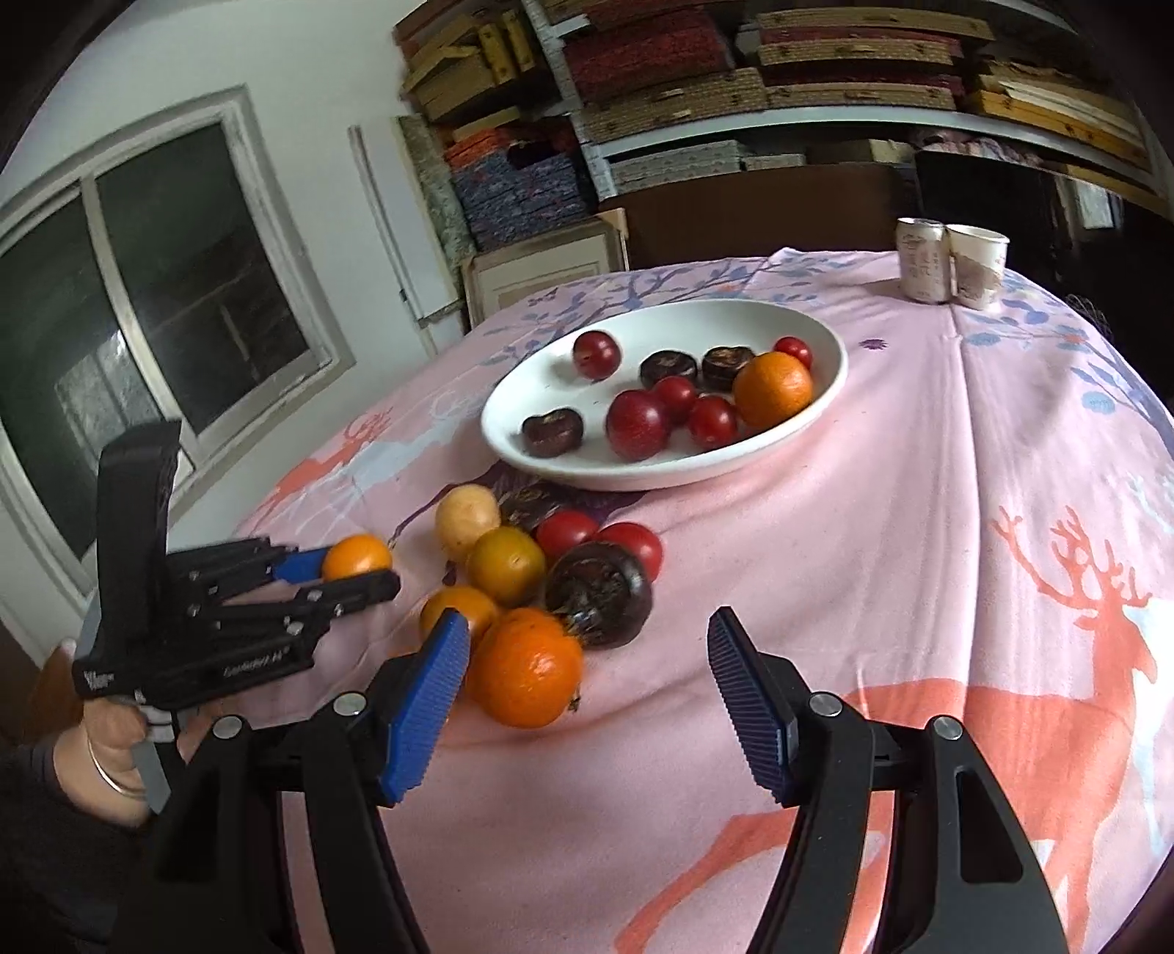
width of the cherry tomato at (596, 356) in scene: 0.042 m
range to the white plate at (544, 382): 0.376 m
